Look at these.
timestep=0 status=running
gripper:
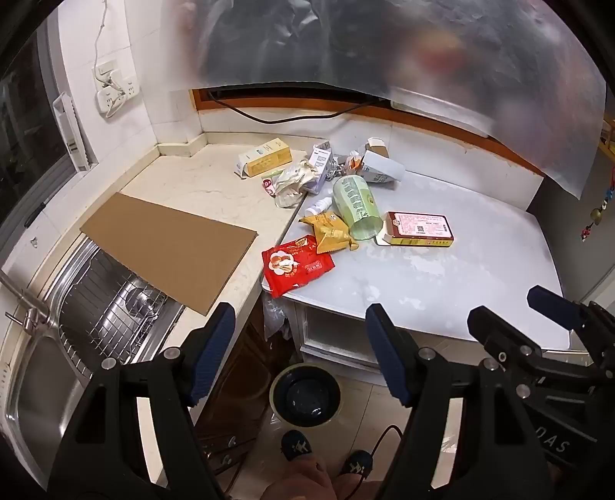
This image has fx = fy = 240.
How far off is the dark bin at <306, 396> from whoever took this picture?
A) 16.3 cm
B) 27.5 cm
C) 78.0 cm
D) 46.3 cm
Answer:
C
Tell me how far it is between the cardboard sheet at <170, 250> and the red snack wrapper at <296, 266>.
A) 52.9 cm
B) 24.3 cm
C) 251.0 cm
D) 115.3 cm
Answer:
B
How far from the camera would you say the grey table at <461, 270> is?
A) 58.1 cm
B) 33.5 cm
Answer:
B
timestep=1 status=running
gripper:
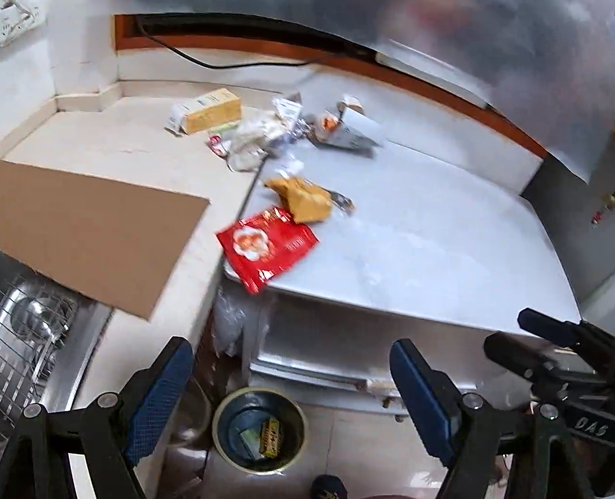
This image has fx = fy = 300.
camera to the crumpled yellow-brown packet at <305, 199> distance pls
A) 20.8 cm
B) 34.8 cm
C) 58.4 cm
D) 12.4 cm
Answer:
B
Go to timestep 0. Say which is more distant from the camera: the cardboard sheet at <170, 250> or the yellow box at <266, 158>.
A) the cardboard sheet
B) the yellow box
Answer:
B
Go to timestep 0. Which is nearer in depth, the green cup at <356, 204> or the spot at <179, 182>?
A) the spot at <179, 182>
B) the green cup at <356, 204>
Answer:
B
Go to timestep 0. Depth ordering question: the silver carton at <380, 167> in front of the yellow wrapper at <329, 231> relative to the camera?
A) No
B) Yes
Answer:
A
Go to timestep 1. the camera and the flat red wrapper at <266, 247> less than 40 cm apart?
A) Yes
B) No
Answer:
A
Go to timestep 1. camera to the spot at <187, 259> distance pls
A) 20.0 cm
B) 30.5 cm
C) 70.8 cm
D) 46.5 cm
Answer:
B
